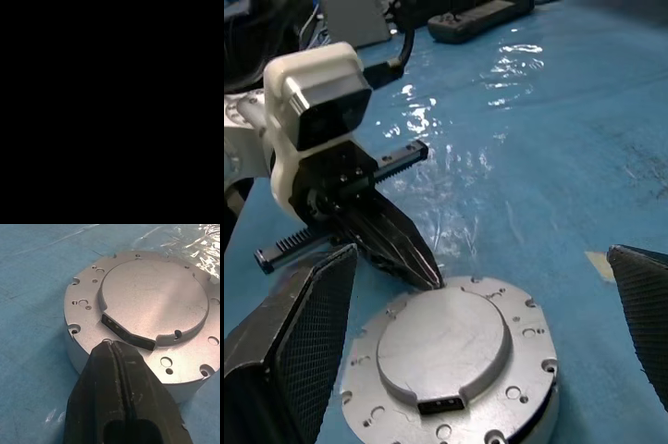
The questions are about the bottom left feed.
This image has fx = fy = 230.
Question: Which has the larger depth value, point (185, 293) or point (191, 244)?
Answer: point (191, 244)

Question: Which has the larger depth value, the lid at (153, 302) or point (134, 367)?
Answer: the lid at (153, 302)

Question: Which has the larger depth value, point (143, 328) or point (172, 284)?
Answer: point (172, 284)

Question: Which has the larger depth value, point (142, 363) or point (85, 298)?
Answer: point (85, 298)

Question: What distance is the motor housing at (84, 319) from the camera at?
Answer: around 116 millimetres

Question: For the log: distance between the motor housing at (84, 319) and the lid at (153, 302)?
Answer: around 36 millimetres

